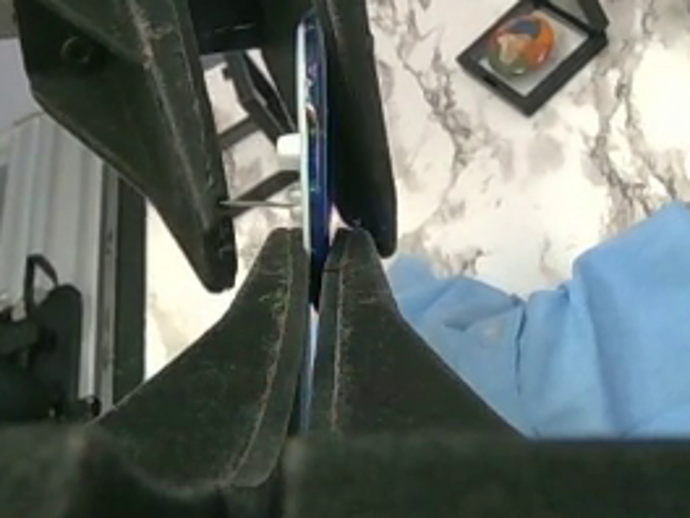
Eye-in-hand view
Operator: Camera distance of the point at [53, 511]?
Robot: I'd say 1.5 inches.
Operator: Where along the depth axis is the open small black case, counting from the camera? It may not be in the frame, in which case answer "not visible".
Robot: It's 24.6 inches away.
Operator: Given 35 inches, is the point at [490, 74] nearer the camera than that? Answer yes or no.
Robot: Yes
